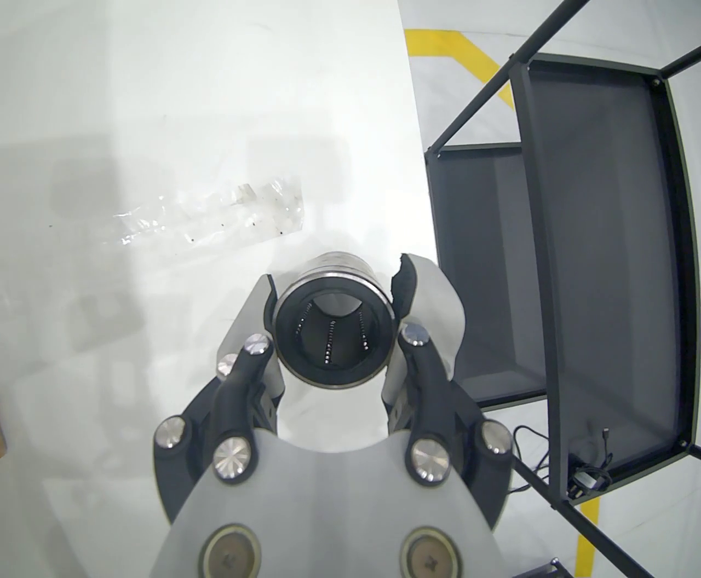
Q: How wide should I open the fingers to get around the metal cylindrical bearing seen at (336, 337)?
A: Roughly 4.9 centimetres.
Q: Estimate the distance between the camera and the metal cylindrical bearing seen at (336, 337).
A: Roughly 12.8 centimetres.
